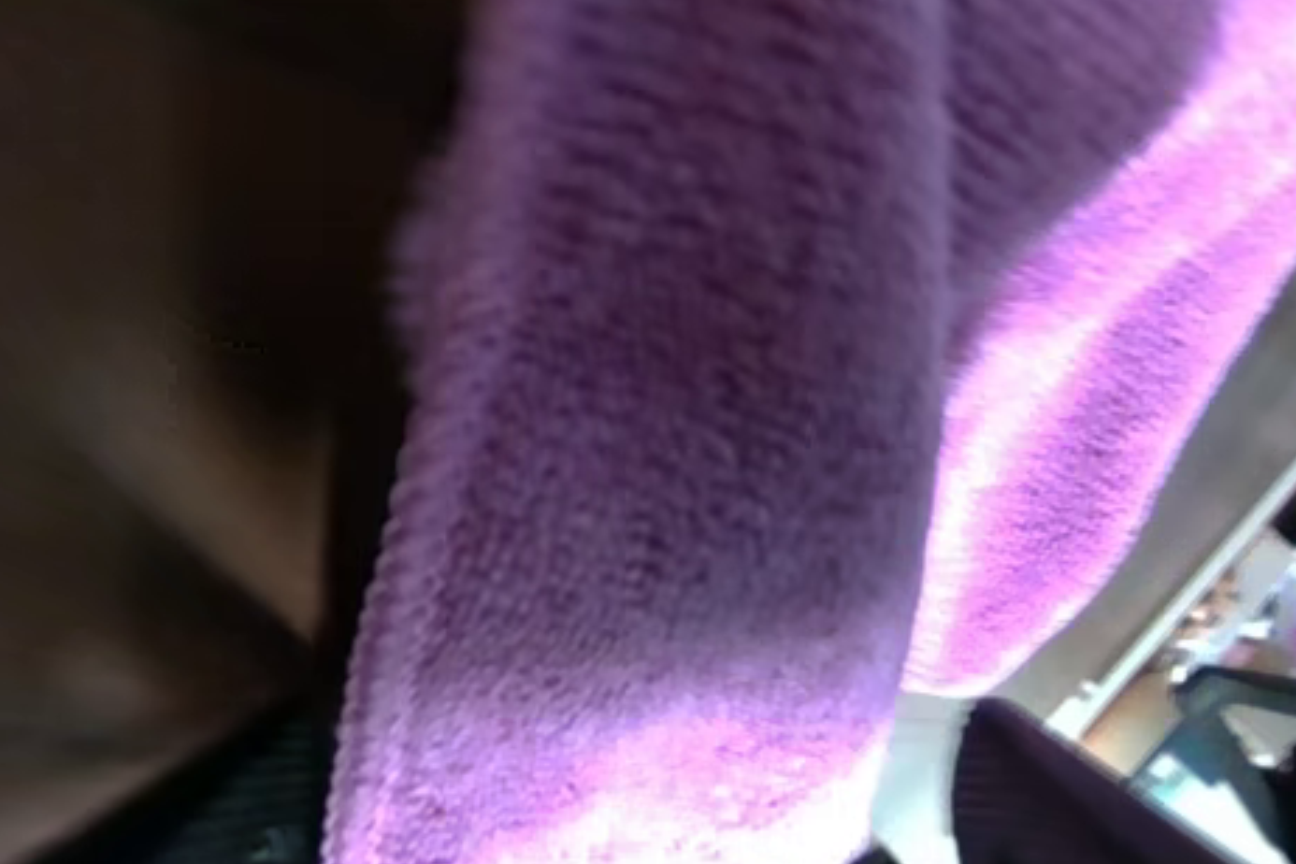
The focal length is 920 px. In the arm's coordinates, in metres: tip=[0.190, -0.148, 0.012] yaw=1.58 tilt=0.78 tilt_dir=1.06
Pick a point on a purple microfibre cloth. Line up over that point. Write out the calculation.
Purple microfibre cloth: pixel (828, 119)
Going straight down, the gripper lands at: (623, 739)
Error right in the picture ≈ 0.016 m
Error up in the picture ≈ 0.065 m
Picture right, in the arm's axes = (cos(yaw), sin(yaw)) = (cos(1.58), sin(1.58)) = (-0.009, 1.000)
Picture up, in the arm's axes = (-sin(yaw), cos(yaw)) = (-1.000, -0.009)
Move = error right × picture right + error up × picture up = 0.016 × (-0.009, 1.000) + 0.065 × (-1.000, -0.009) = (-0.065, 0.015) m
Target = tip + move = (0.190, -0.148) + (-0.065, 0.015) = (0.125, -0.133) m
Distance to move = √((-0.065)² + 0.015²) = 0.067 m
Lined up before the move (within 0.02 m)? 0.067 ≥ 0.02, so no
